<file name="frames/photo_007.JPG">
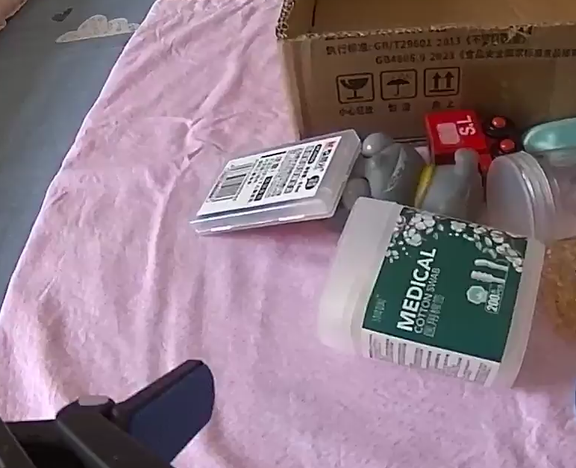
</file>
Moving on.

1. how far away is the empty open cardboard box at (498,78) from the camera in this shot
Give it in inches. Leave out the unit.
11.2
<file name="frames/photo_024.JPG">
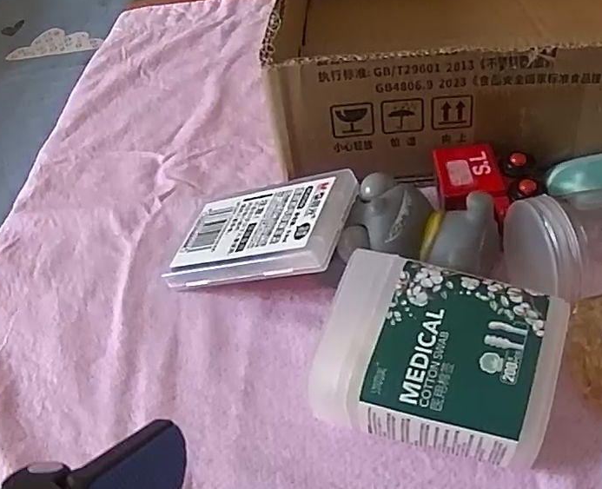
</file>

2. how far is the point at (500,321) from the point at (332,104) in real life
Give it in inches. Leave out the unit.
5.4
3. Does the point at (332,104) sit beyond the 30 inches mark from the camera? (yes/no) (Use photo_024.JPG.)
no
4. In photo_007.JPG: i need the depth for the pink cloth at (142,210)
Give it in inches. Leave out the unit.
12.7
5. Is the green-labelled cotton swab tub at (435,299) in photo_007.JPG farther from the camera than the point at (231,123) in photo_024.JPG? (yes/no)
no
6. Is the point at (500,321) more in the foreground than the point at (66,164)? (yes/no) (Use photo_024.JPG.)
yes
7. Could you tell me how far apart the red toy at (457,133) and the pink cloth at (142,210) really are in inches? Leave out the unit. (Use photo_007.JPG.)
7.3
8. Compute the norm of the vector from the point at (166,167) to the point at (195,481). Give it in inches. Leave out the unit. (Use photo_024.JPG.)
7.7
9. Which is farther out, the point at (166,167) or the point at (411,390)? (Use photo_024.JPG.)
point at (166,167)
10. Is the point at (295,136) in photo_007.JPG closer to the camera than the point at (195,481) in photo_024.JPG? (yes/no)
no
